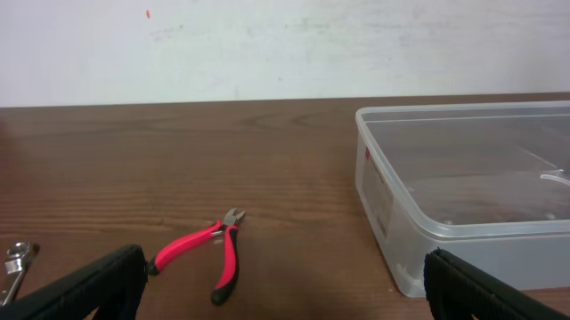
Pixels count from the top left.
Tell me which way the pliers near column 184, row 244 should move sideways to be centred in the frame.
Answer:
Right.
i want the container near column 464, row 164 where the wrench near column 22, row 252 is. how far left/right, up/down and forward/back in camera terms?
Answer:
Left 49.5 cm, down 8.5 cm, back 10.7 cm.
Hey, in this wrist-cam shot, is the container near column 464, row 164 down or up from the pliers near column 184, row 244?
Answer:
Up.
Does forward motion of 30 cm put the gripper's fingertips on the far side of the point level with the pliers near column 184, row 244?
Answer:
Yes.
